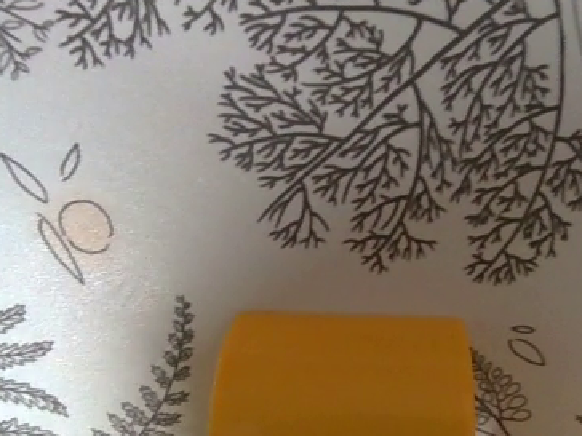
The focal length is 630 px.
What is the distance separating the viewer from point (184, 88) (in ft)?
0.259

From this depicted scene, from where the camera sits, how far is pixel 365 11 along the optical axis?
7.4cm

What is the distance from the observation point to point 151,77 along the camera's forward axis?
0.079 m

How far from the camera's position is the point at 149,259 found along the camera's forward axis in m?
0.086

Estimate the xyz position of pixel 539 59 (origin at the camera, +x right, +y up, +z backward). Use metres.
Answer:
(0.029, 0.018, -0.072)

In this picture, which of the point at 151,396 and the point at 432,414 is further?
the point at 151,396

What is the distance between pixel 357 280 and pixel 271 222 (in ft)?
0.045

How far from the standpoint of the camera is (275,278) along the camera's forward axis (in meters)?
0.084

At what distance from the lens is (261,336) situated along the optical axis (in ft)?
0.269

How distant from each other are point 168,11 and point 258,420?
0.049 meters

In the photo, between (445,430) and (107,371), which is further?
(107,371)

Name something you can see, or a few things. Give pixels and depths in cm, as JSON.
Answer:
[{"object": "orange-yellow brick", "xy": [333, 408], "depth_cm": 7.3}]

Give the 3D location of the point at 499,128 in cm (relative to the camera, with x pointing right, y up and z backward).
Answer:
(2.5, 1.1, -7.5)

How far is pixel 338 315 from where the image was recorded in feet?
0.275

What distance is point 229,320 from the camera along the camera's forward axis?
0.284ft

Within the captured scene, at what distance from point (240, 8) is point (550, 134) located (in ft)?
0.130

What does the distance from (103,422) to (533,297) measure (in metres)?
0.065
